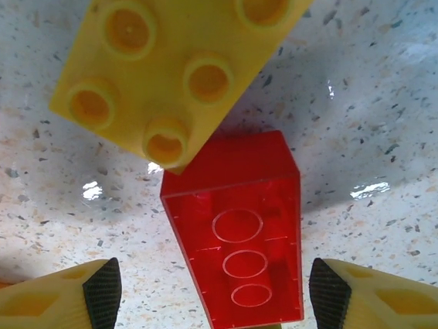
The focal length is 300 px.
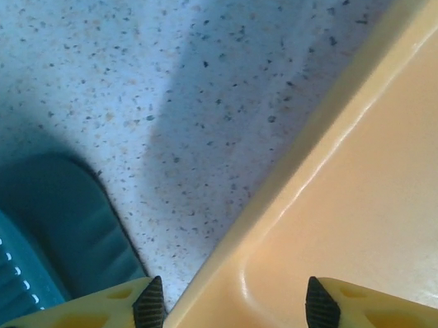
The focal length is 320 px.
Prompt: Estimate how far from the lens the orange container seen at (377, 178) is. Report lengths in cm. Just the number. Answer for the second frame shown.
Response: 13.9

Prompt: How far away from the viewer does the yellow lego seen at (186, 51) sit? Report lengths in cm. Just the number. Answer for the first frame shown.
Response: 5.4

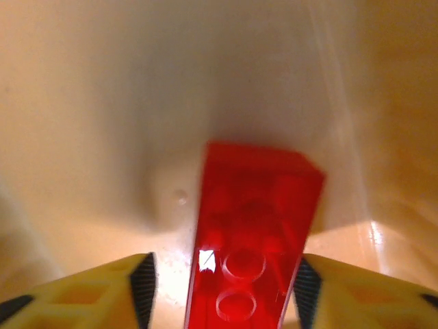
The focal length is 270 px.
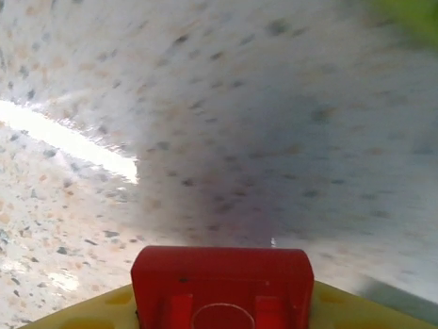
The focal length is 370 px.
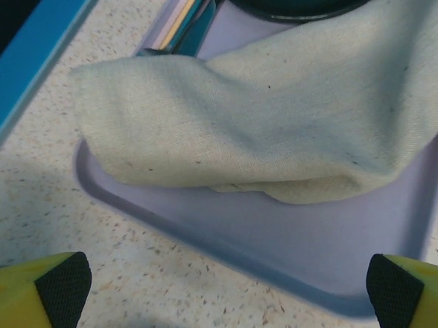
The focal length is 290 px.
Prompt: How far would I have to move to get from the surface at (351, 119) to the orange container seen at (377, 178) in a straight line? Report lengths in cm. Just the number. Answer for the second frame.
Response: 2.9

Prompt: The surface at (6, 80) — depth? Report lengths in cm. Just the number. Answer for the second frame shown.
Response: 20.6

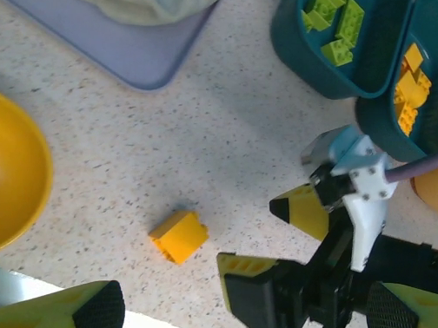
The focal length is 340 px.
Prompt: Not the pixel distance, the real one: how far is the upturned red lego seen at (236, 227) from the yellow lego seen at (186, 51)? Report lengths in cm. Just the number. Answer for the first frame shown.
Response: 4.6

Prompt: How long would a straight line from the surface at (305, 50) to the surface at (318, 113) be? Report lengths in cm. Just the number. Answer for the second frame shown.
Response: 2.6

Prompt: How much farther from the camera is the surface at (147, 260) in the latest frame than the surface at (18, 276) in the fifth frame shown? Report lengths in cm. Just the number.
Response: 24.4

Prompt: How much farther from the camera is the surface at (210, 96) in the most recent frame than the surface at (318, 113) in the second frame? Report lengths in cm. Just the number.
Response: 22.6

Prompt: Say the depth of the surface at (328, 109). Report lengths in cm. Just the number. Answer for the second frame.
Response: 13.4

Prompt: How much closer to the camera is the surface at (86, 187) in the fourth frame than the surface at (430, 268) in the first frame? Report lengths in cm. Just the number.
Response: 2.5

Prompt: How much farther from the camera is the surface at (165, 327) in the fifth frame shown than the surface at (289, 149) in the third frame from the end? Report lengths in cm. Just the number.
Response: 6.9

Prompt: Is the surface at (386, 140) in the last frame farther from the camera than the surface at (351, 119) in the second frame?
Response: Yep

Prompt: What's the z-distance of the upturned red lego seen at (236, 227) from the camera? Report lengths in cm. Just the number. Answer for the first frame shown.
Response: 8.0

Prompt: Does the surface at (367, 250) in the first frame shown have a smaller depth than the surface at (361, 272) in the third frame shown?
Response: Nope

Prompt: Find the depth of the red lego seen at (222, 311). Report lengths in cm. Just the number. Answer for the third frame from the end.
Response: 7.1

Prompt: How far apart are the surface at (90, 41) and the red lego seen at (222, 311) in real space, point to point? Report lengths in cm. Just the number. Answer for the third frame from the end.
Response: 6.9

